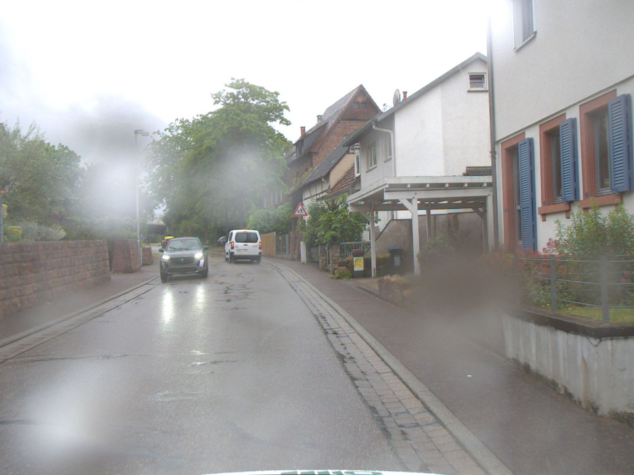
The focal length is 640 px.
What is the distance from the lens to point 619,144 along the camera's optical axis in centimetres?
982

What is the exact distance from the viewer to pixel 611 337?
17.2ft

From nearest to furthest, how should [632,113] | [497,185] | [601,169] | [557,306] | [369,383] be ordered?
[369,383] < [557,306] < [632,113] < [601,169] < [497,185]

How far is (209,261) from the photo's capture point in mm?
24991

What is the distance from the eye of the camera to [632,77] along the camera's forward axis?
31.6 feet

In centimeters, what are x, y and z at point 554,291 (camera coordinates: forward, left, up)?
(757, -278, -60)

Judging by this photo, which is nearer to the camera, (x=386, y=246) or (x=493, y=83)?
(x=493, y=83)

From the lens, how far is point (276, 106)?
61.1 metres

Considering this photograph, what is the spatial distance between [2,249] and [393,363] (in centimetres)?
910

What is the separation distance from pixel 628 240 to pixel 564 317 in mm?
2183

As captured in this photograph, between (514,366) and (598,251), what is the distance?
1.62 meters

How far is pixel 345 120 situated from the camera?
71.2m

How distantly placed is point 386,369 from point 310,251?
24459mm

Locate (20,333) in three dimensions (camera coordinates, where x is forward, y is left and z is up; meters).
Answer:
(10.60, 4.98, -1.53)

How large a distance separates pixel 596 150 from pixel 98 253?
15891mm

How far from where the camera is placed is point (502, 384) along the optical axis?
6320 mm

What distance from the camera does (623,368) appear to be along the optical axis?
5.21 metres

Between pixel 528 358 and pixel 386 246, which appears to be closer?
pixel 528 358

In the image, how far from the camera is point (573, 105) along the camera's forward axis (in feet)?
37.5

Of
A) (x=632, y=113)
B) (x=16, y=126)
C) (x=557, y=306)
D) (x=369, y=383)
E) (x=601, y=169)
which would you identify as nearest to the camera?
(x=369, y=383)

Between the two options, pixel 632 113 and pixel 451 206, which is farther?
pixel 451 206

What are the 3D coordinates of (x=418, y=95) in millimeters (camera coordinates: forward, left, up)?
(26240, -4134, 5525)

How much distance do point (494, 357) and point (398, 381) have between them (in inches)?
58.7
